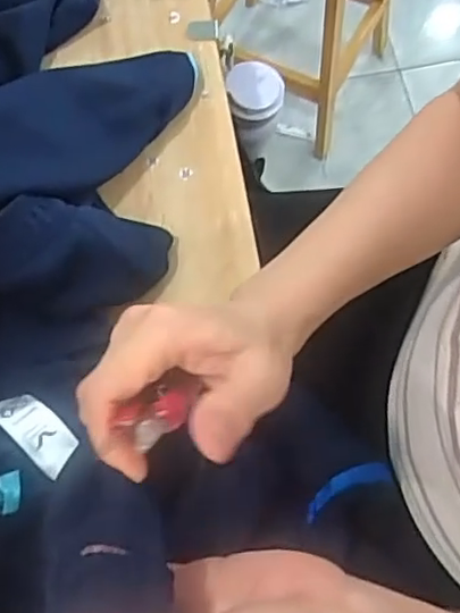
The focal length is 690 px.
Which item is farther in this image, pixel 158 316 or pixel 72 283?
pixel 72 283

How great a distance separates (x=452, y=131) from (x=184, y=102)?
10.08 inches

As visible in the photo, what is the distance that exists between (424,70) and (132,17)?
1.02 metres

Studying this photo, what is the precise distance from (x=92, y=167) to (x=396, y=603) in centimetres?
37.7

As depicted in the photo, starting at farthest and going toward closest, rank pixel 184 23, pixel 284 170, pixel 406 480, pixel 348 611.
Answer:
1. pixel 284 170
2. pixel 184 23
3. pixel 406 480
4. pixel 348 611

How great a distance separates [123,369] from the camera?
0.28 m

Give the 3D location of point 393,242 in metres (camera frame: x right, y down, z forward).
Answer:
(0.093, -0.038, 0.397)

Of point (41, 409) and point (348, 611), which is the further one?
point (41, 409)

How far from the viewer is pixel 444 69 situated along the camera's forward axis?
1.48 metres

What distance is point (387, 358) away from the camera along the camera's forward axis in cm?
46.8

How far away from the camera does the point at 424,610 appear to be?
308 mm

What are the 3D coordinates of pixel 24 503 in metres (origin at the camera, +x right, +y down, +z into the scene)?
(-0.134, 0.127, 0.448)

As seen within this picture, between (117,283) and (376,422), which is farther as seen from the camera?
(117,283)

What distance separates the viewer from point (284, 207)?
0.61m

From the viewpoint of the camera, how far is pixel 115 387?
0.28 metres

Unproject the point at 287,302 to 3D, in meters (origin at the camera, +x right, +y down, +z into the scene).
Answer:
(0.029, -0.003, 0.347)

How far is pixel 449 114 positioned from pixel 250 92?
13.29 inches

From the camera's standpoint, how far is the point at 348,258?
14.52 inches

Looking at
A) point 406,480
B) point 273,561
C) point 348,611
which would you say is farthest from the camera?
point 406,480

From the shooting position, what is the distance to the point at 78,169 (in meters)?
0.53

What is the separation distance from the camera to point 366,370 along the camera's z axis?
46.6 centimetres

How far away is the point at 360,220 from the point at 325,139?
108.2 cm

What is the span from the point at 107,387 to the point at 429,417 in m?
0.22
